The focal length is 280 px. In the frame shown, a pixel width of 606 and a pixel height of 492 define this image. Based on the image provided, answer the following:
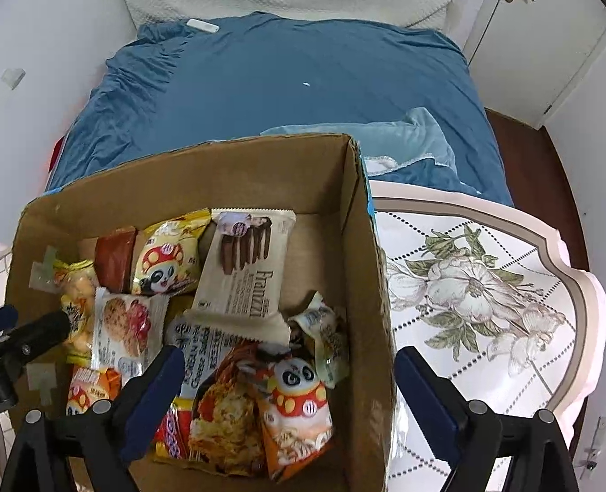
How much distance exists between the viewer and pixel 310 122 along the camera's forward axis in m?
0.700

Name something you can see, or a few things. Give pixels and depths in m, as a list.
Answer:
- cream wafer pack [241,268]: 0.201 m

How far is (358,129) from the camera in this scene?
0.589m

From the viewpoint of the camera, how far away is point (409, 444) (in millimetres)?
156

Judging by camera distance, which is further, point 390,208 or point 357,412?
point 390,208

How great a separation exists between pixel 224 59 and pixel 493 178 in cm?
93.8

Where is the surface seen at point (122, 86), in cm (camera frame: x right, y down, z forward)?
(-64.1, -60.3, 72.6)

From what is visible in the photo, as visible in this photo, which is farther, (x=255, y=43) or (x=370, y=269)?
(x=255, y=43)

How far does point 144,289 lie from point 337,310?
16.5 cm

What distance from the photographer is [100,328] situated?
19.5cm

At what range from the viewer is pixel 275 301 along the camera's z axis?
185 mm

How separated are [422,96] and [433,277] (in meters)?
0.759

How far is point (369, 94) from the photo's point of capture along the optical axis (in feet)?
2.392

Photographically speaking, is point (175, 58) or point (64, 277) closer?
point (64, 277)

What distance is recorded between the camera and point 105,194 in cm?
19.1

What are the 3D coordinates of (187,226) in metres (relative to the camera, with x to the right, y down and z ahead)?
(-0.102, -0.019, 0.232)

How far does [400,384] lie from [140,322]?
187 millimetres

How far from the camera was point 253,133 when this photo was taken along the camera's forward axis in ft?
2.280
